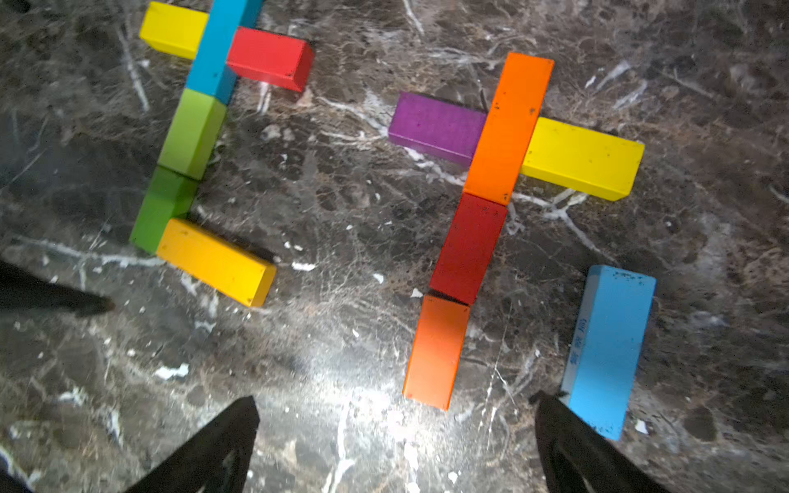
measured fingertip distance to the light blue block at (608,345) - 5.4 inches
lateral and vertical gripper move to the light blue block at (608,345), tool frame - 4.8 inches to the right, 1.0 inches down
